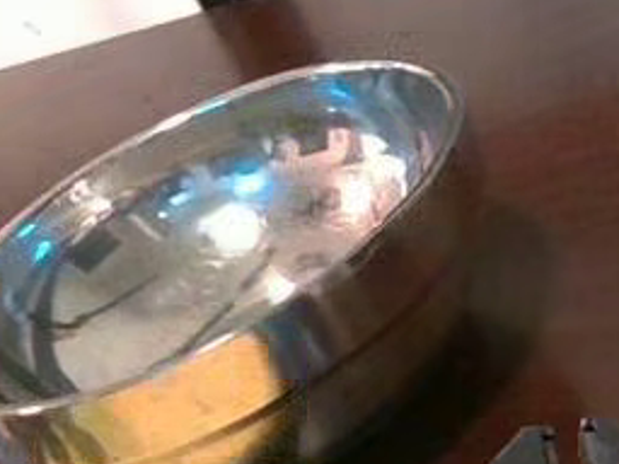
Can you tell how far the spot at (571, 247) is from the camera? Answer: Approx. 32.4 cm
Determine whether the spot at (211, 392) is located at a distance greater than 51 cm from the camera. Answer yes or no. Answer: No
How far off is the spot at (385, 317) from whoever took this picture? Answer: Approx. 23.9 cm
